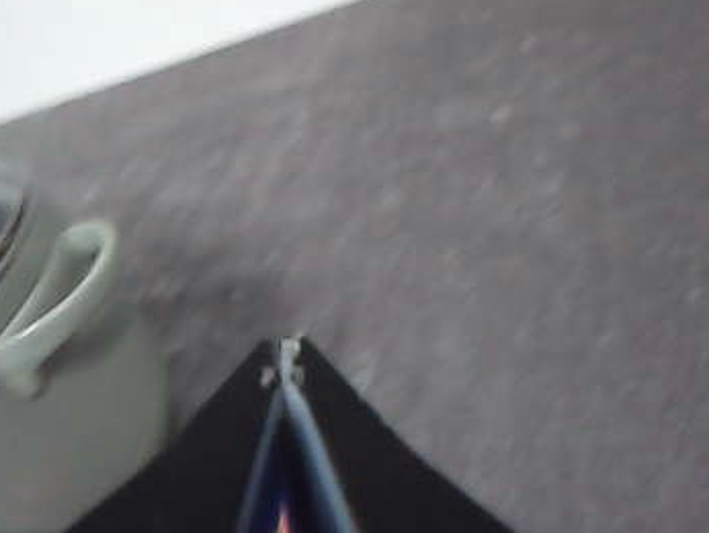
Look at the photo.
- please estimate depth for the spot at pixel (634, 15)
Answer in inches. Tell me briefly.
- The z-distance from the camera to the spot at pixel (634, 15) is 22.3 in.
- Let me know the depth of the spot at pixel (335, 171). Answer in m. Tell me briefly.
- The spot at pixel (335, 171) sits 0.569 m from the camera.
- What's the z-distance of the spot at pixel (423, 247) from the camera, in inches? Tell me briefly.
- The estimated depth of the spot at pixel (423, 247) from the camera is 18.6 in.
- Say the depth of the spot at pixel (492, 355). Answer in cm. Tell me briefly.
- In this image, the depth of the spot at pixel (492, 355) is roughly 39.3 cm.
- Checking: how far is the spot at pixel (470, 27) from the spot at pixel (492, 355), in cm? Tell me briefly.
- From the spot at pixel (470, 27) to the spot at pixel (492, 355) it is 32.9 cm.
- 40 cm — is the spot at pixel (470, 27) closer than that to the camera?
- No
